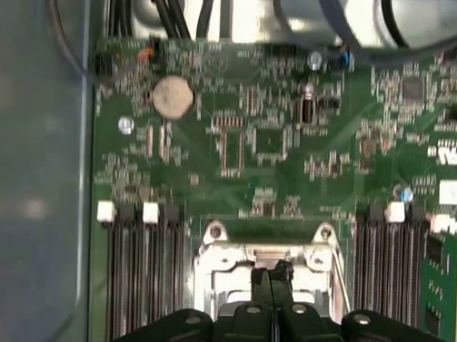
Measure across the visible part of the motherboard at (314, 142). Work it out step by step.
Real span ≈ 12.6 cm
Edge pixels: (314, 52), (314, 301)
Span in the image = 301 - 52 = 249 px
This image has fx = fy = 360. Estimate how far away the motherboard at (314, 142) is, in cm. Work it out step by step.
Distance = focal length × real span / span in the image = 360 × 12.6 / 249 = 18.2 cm
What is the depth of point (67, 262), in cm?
16.2
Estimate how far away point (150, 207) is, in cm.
16.4
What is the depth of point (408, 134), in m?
0.188
